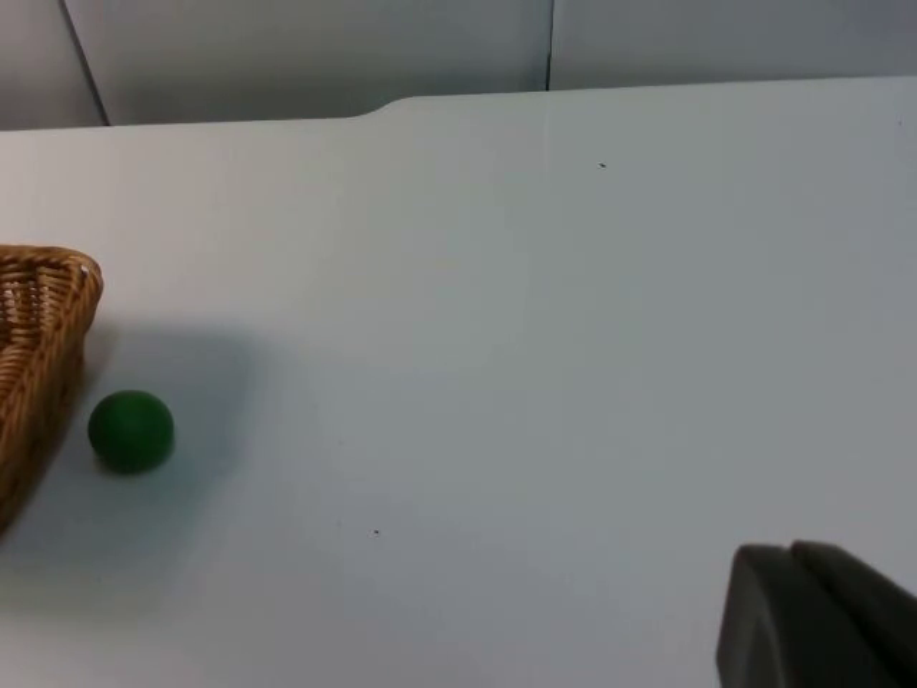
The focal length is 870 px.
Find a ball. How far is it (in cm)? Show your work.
Location: (131, 432)
Edges: (131, 390), (131, 475)
Size in the image = 475 - 390 = 85 px
Actual size ≈ 4.7 cm
Depth = focal length * actual size / size in the image = 870 * 4.7 / 85 = 48.1 cm
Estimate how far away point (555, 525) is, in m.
0.458
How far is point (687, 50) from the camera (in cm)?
78.9
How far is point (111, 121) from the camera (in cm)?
83.1
